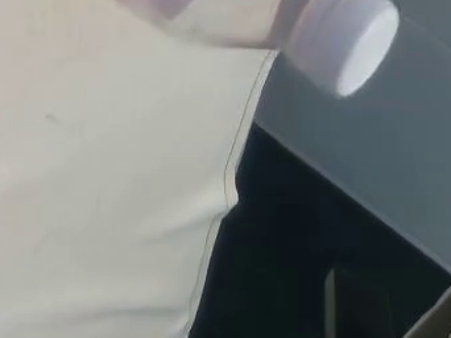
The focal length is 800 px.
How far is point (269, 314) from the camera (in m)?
1.316
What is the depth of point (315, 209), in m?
1.435
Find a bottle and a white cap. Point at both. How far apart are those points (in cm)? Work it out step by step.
Bottle: pixel (270, 0), depth ≈ 23.2 cm
White cap: pixel (344, 31), depth ≈ 22.8 cm
Difference across the image ≈ 2.3 cm
Depth difference = 23.2 − 22.8 = 0.4 cm
Distance = √(difference across the image² + depth difference²) = √(2.3² + 0.4²) = 2.3 cm
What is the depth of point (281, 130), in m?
1.511
